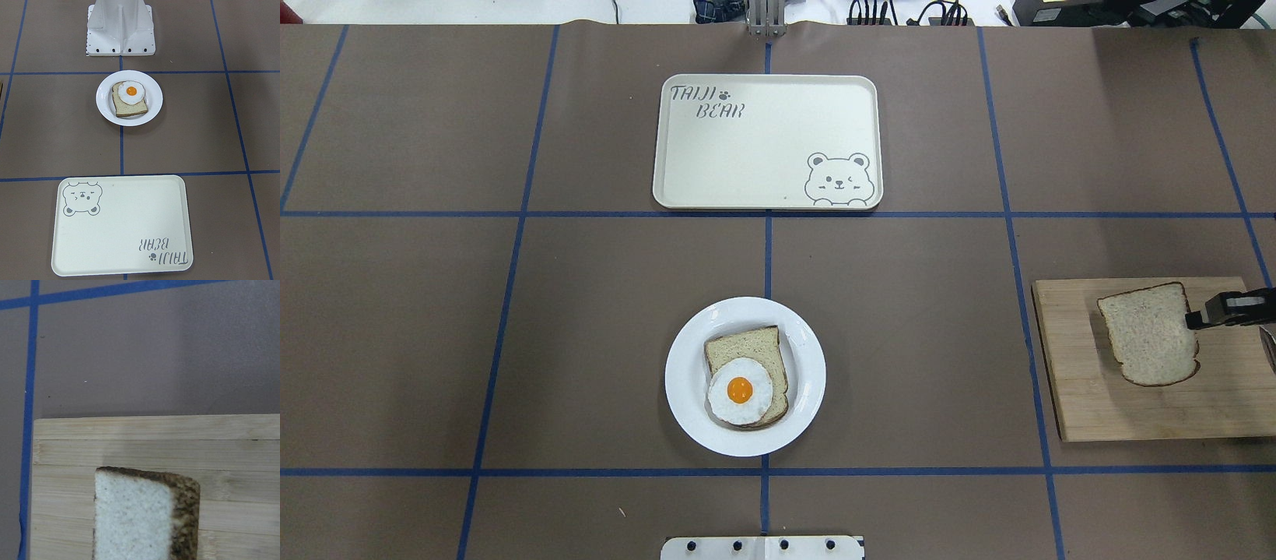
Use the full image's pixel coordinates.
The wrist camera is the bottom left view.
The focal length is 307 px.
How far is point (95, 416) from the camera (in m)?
0.29
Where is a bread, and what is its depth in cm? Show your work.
Pixel: (136, 531)
Edges: (94, 527), (198, 530)
Apparent size = √((198 − 94)² + (530 − 527)²) = 104 px
True size ≈ 5.6 cm
Depth = focal length × true size ÷ apparent size = 307 × 5.6 ÷ 104 = 16.5 cm
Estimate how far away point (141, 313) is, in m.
0.28
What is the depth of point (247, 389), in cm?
24.9
